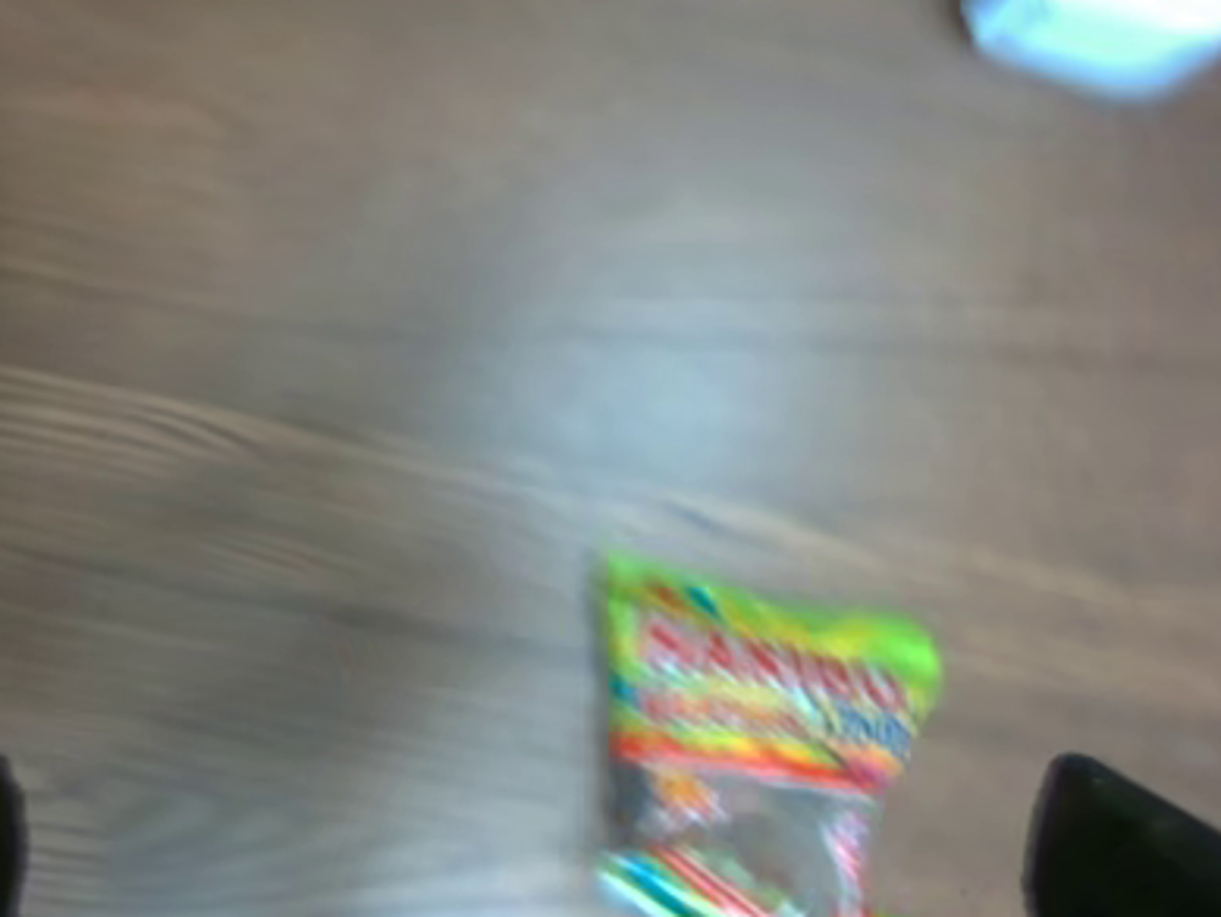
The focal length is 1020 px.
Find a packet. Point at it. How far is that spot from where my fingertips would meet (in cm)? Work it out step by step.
Where the fingertips would meet: at (502, 812), depth: about 9.5 cm
Packet: at (776, 695), depth: about 43.5 cm
Ahead = object depth - fingertip depth = 43.5 - 9.5 = 34.0 cm
Right of the fingertips: about 11.4 cm
Down from the fingertips: about 7.0 cm
Straight-line distance = sqrt(ahead^2 + right^2 + down^2) = sqrt(34.0^2 + 11.4^2 + 7.0^2) = 36.5 cm
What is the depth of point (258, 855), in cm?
42.8
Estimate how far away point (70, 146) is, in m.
0.426
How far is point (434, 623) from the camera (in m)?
0.433
